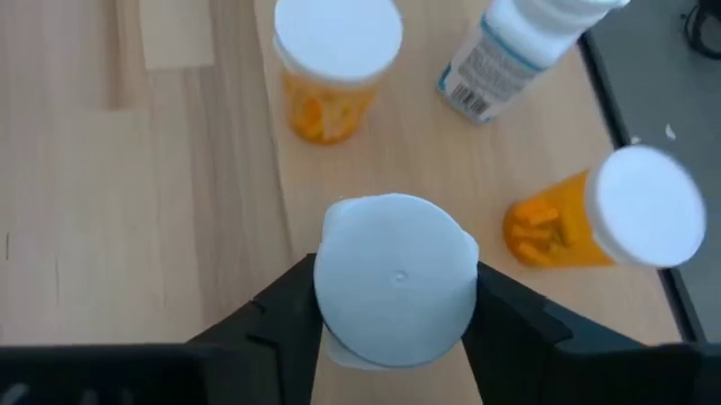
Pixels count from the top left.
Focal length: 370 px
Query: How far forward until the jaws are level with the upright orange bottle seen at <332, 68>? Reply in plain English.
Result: The approach depth from the fingertips to the upright orange bottle seen at <332, 68> is about 3.5 cm.
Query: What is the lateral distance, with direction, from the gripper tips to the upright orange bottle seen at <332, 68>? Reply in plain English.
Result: To line the gripper up with the upright orange bottle seen at <332, 68>, it needs to move 1.9 cm to the left.
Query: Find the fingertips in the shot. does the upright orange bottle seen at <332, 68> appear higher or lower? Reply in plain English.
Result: In the shot, the upright orange bottle seen at <332, 68> appears higher than the fingertips.
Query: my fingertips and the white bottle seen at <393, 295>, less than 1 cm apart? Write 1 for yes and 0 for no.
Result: 0
